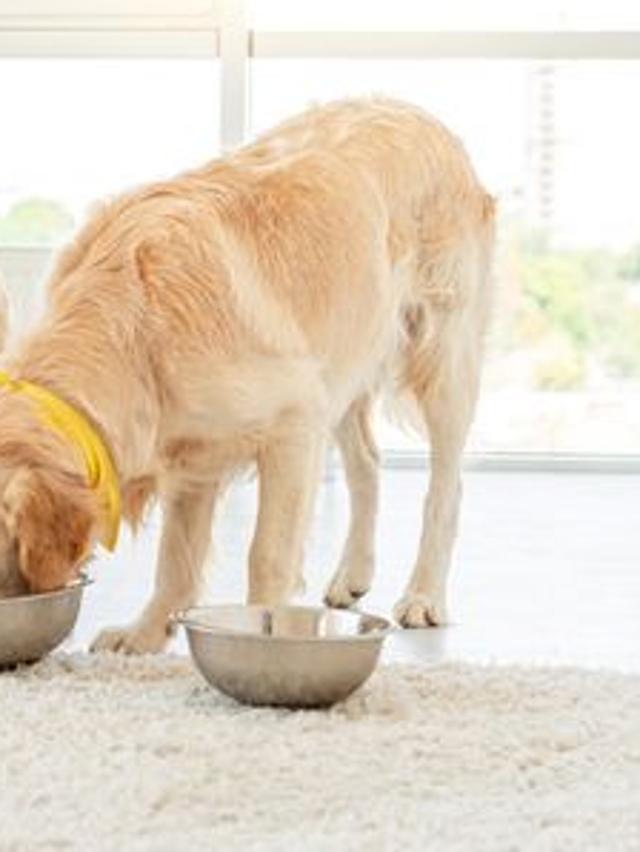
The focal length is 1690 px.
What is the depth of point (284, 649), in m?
2.04
